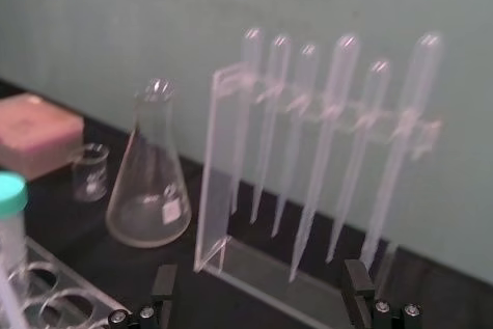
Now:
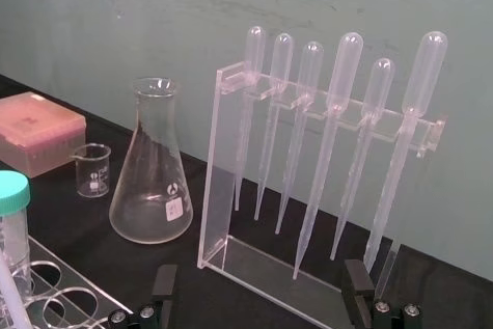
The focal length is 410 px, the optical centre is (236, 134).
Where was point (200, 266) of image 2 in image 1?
[198, 268]
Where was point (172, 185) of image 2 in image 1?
[170, 187]
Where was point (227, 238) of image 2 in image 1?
[226, 239]
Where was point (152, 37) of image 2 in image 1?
[149, 40]
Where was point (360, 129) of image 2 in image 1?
[356, 131]
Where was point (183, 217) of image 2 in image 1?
[180, 219]
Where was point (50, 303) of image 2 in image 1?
[47, 306]
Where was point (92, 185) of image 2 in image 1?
[90, 187]
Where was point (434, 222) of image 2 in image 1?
[431, 223]
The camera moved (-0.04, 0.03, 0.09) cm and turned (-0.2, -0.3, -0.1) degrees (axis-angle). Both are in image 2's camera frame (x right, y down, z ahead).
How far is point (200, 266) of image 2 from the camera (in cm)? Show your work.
In image 1: (198, 268)
Lens distortion: small
Without the rotation = (198, 268) rotated by (0.2, 0.3, 0.1) degrees = (200, 266)
Shift in x = 200 - 200 = 0 px, too small to triangulate
Depth ~ 37.0 cm
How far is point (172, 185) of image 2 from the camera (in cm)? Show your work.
In image 1: (170, 187)
Lens distortion: small
Without the rotation = (170, 187) rotated by (0.2, 0.3, 0.1) degrees = (172, 185)
Shift in x = 172 - 172 = 0 px, too small to triangulate
Depth ~ 38.6 cm
